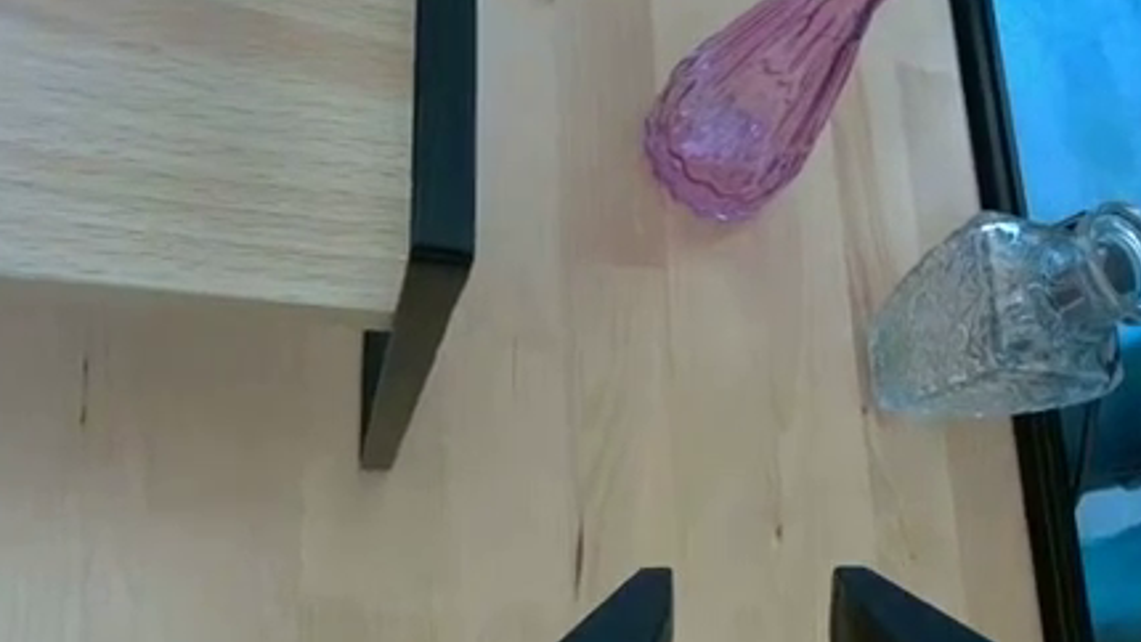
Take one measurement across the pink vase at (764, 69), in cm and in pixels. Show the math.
Physical span ~ 5.8 cm
Edge pixels: (708, 38), (833, 107)
Span in the image = sqrt((833 - 708)**2 + (107 - 38)**2) = 143 px
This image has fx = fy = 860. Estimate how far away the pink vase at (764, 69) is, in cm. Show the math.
Depth = focal length * physical span / span in the image = 860 * 5.8 / 143 = 34.9 cm
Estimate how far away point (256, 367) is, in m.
0.295
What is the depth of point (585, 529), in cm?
33.0
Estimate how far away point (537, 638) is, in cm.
31.3
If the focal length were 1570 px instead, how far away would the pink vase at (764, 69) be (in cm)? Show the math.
Depth = focal length * physical span / span in the image = 1570 * 5.8 / 143 = 63.7 cm
